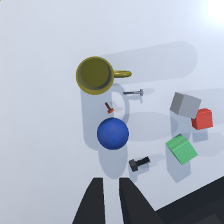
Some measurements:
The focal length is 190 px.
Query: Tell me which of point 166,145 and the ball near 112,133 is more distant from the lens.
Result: Point 166,145
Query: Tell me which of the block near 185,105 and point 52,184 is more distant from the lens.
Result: Point 52,184
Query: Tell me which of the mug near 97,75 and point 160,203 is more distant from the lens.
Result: Point 160,203
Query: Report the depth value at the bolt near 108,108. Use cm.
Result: 41.4 centimetres
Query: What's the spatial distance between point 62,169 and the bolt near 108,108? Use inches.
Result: 7.3 inches
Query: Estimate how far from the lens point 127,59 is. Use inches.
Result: 15.7 inches
